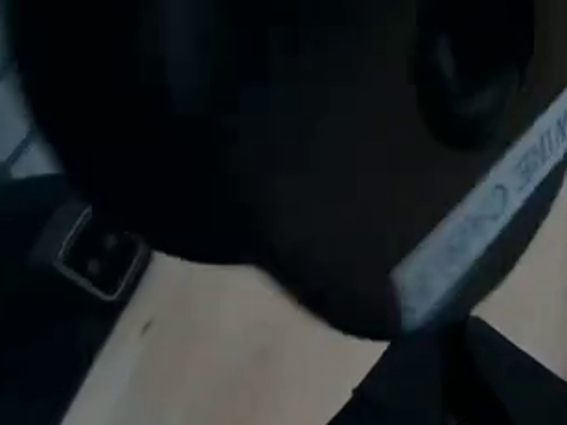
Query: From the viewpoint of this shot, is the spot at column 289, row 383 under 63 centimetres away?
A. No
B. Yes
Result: B.
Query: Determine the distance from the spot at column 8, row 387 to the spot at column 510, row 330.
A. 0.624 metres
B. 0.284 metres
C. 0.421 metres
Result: B.
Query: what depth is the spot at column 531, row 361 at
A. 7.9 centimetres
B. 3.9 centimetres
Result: A.
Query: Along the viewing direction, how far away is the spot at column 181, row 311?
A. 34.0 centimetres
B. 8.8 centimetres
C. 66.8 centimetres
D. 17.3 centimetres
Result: A.
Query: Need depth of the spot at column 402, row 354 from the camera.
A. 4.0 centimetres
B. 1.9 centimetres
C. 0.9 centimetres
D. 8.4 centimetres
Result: D.
